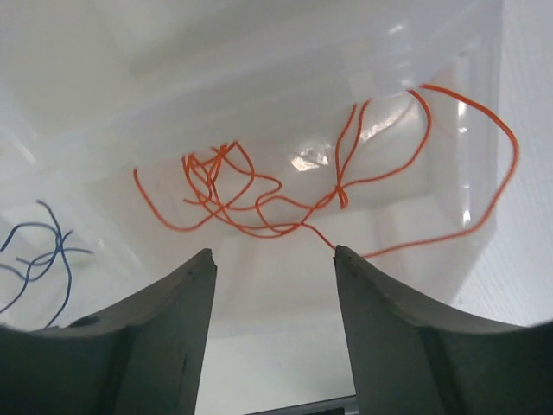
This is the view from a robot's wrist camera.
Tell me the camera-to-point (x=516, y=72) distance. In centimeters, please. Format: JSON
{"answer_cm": 16.4}
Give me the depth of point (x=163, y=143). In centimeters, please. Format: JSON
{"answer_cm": 12.3}
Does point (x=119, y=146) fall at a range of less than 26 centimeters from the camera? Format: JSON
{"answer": true}
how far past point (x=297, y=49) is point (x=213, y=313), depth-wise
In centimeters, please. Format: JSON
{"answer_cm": 9.8}
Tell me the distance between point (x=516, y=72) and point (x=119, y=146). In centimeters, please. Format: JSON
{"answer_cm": 18.6}
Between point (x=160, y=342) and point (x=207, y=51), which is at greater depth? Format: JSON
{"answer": "point (x=207, y=51)"}
